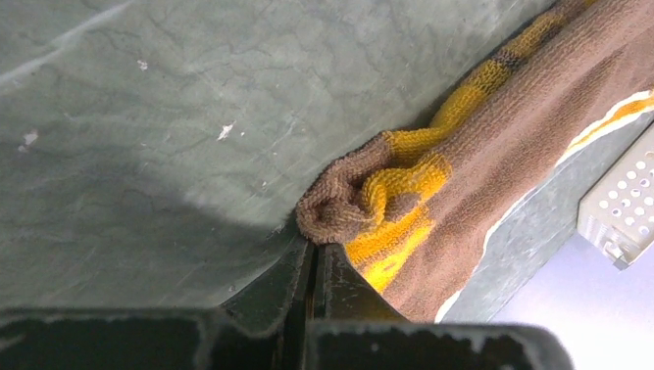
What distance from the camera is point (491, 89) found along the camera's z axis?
0.144 metres

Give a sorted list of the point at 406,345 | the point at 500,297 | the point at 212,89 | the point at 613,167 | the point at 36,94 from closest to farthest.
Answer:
the point at 406,345, the point at 36,94, the point at 212,89, the point at 613,167, the point at 500,297

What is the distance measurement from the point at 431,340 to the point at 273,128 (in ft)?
0.275

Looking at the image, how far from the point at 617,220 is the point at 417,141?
44.4cm

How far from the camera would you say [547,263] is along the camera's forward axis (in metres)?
0.719

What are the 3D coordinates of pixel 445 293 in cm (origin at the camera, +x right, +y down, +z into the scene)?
(5.9, 5.4, 20.9)

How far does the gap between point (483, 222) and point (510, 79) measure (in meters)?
0.070

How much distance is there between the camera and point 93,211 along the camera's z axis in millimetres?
91

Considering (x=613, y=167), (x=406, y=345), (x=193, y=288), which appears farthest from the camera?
(x=613, y=167)

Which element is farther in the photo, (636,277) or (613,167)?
(636,277)

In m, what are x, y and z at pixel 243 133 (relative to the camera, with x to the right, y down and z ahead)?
(-0.020, -0.013, 0.104)

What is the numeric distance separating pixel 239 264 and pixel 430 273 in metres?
0.094

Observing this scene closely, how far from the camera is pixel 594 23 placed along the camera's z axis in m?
0.141

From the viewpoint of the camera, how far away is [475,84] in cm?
14.5

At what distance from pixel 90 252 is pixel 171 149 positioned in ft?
0.100

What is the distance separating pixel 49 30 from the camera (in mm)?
66

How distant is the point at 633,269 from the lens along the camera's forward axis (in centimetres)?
66.2

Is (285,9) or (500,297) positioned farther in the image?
(500,297)

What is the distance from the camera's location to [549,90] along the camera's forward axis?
139mm

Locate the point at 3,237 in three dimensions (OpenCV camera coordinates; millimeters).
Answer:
(-62, 10, 82)

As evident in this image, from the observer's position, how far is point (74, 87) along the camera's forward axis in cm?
7.3

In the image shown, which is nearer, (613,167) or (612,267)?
(613,167)

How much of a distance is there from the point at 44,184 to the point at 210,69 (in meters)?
0.038
